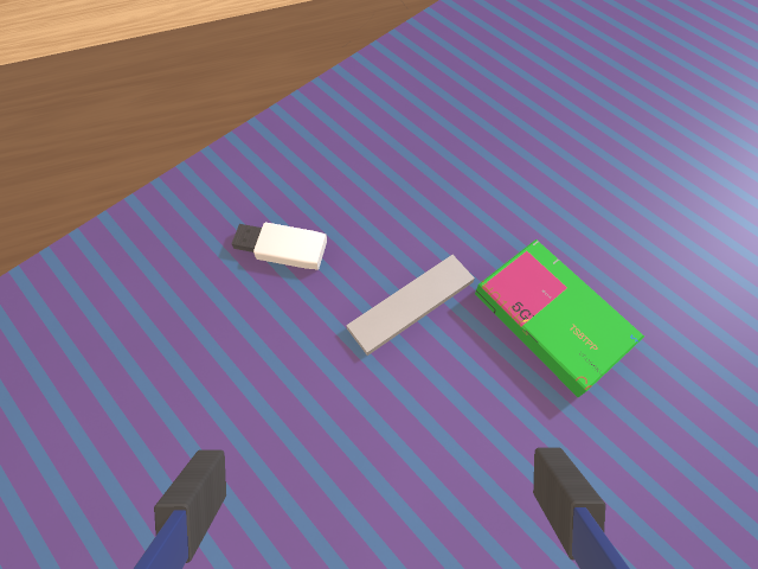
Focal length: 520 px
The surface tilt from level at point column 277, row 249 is 2 degrees.
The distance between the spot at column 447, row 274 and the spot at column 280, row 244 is 0.079 m.
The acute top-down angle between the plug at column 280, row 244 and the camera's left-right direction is 12 degrees.
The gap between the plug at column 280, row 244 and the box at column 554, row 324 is 0.074 m.
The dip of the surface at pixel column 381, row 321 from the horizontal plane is 0 degrees.
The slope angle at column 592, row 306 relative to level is 0 degrees.
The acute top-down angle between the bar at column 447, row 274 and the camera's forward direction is 53 degrees.
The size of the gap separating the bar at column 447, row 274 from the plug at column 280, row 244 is 0.032 m.
